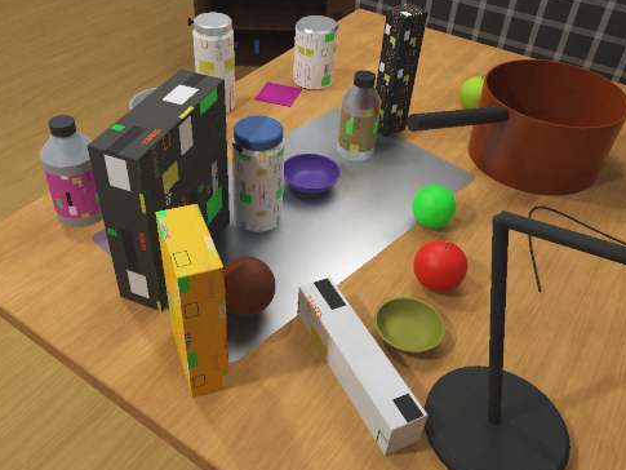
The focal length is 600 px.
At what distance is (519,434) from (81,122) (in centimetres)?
209.1

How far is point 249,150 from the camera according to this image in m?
0.702

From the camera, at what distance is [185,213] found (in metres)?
0.543

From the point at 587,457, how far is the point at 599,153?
44.1cm

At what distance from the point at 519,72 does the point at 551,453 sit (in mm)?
616

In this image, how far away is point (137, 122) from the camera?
0.582 metres

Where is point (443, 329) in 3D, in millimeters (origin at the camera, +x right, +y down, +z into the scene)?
(140, 102, 659)

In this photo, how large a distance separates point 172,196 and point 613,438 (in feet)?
1.629

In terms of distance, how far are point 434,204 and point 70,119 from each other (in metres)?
0.462

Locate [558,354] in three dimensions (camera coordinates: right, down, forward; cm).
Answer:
(26.6, 13.0, 67.1)

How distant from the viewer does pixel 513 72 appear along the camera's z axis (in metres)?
0.961

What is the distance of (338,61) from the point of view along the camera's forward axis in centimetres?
117.1

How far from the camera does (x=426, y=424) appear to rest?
581 millimetres

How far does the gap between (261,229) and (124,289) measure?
192mm

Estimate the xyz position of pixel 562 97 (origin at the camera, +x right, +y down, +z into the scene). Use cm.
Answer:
(39.5, -21.9, 97.9)

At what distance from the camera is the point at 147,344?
2.106ft

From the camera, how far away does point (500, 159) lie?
34.74 inches

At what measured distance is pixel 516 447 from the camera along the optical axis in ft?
1.852
